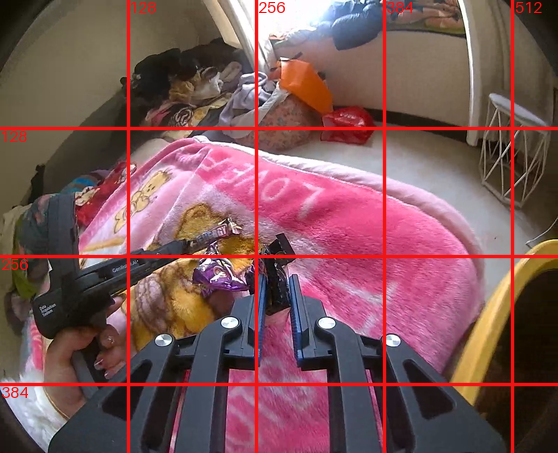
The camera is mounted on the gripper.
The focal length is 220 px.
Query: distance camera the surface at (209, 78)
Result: ~122.3 cm
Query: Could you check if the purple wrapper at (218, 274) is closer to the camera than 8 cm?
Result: Nope
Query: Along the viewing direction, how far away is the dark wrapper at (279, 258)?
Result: ~11.5 cm
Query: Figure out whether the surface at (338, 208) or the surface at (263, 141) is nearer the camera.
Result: The surface at (338, 208)
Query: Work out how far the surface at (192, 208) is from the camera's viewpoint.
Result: ~28.5 cm
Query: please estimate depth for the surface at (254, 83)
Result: ~112.3 cm
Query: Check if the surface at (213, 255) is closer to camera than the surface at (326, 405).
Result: Nope
